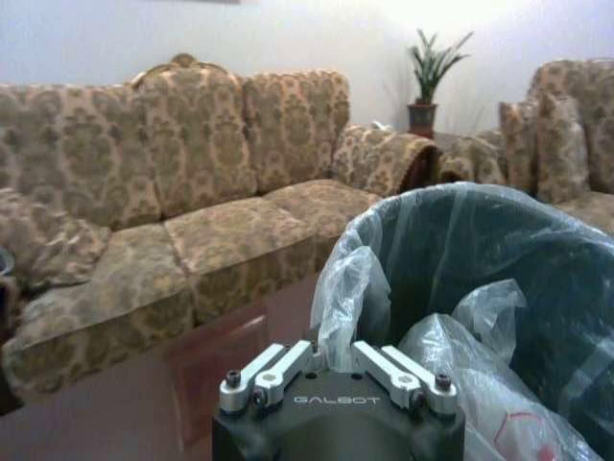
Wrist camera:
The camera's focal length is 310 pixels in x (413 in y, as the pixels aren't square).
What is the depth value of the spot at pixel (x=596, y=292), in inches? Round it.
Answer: In this image, the depth of the spot at pixel (x=596, y=292) is roughly 9 inches.
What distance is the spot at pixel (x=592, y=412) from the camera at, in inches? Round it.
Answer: The spot at pixel (x=592, y=412) is at a depth of 9 inches.
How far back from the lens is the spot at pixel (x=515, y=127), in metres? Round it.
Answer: In this image, the depth of the spot at pixel (x=515, y=127) is roughly 1.59 metres.
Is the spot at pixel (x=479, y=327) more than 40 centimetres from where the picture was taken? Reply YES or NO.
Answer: NO.
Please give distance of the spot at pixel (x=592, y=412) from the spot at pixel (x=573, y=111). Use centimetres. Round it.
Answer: The estimated distance from the spot at pixel (x=573, y=111) to the spot at pixel (x=592, y=412) is 195 centimetres.
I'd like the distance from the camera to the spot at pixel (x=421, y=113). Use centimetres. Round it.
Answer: From the lens, the spot at pixel (x=421, y=113) is about 274 centimetres away.
